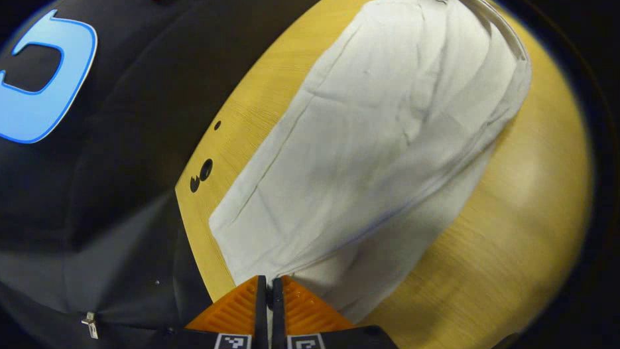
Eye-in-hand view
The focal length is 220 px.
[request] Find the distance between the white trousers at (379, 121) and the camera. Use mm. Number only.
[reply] 193
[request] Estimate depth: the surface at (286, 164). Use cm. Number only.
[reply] 25.8
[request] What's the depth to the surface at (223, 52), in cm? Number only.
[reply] 38.5
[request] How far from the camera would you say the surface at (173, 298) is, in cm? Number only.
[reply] 44.9
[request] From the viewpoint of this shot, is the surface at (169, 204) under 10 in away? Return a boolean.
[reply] false
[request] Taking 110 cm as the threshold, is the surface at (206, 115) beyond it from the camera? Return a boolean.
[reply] false
